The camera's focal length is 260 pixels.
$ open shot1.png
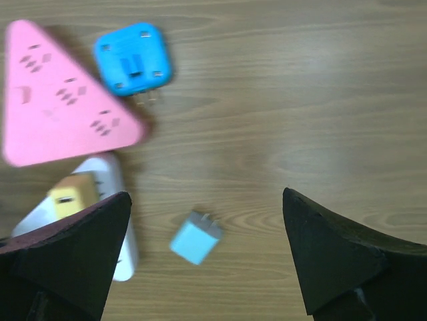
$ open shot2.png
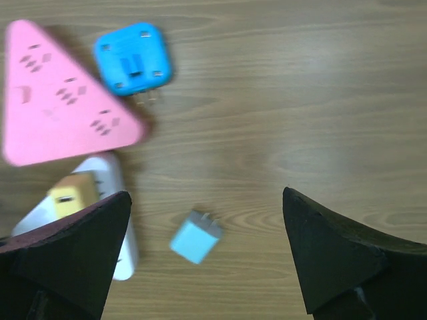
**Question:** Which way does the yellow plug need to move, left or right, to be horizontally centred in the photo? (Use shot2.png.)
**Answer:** right

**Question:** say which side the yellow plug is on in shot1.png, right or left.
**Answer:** left

